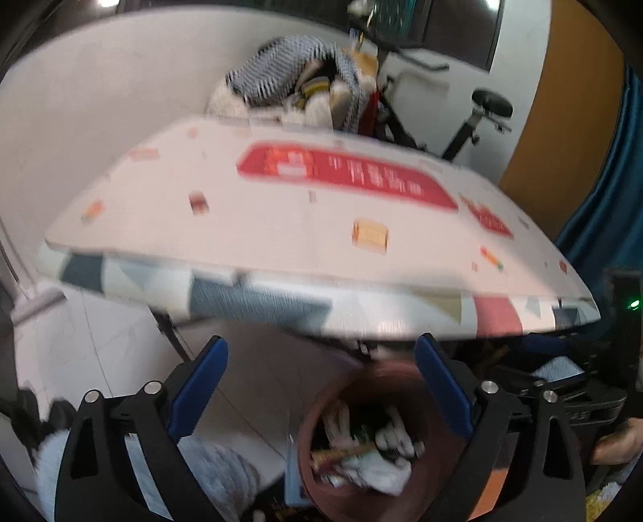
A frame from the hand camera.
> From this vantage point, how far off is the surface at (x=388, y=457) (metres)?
0.33 metres
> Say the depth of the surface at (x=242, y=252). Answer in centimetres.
22 centimetres
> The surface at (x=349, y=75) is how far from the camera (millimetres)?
712 millimetres
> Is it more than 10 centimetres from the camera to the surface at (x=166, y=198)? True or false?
True
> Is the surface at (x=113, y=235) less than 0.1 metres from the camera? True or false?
False
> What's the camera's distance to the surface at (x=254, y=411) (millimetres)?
541 millimetres
